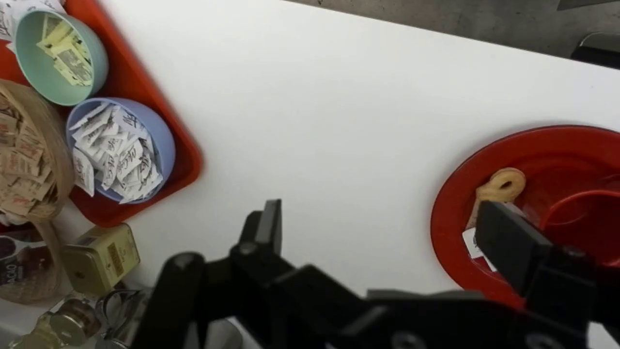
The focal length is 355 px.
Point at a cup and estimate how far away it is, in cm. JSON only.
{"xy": [576, 223], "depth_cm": 42.7}
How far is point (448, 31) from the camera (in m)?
1.15
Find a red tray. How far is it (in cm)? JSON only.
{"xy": [162, 114], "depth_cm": 53.1}
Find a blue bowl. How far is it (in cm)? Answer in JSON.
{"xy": [162, 141], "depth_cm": 50.6}
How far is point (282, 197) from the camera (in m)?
0.54
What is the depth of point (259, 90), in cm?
47.7
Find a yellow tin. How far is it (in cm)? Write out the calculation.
Position in the image: (109, 259)
Opposite edges: (92, 228), (111, 289)
Size in pixels = √((111 - 92)² + (289 - 228)²) = 64 px
Physical size ≈ 11.5 cm
Distance from the camera = focal length × physical size / size in pixels = 355 × 11.5 / 64 = 63.8 cm
